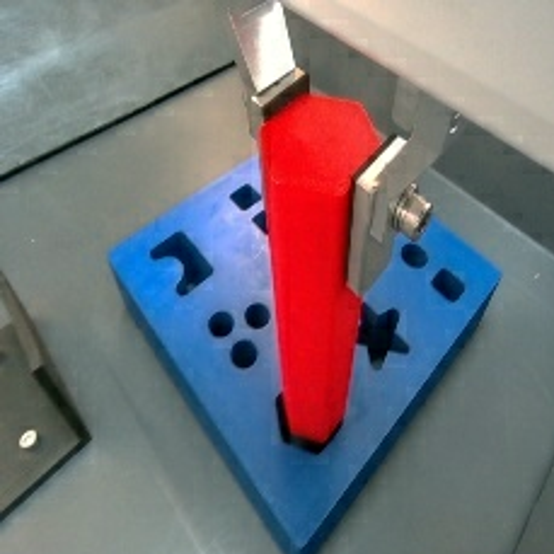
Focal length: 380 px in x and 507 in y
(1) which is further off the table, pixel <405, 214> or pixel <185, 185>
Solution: Pixel <405, 214>
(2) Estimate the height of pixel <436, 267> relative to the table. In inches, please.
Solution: Approx. 1.9 inches
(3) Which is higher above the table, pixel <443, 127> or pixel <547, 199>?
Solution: Pixel <443, 127>
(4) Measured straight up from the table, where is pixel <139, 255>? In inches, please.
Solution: Approx. 2.0 inches
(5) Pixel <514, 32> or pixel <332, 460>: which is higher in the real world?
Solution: Pixel <514, 32>
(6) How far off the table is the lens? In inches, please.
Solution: Approx. 10.5 inches
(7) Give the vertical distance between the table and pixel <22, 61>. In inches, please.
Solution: Approx. 2.4 inches
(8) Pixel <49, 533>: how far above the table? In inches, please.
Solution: Approx. 0.0 inches
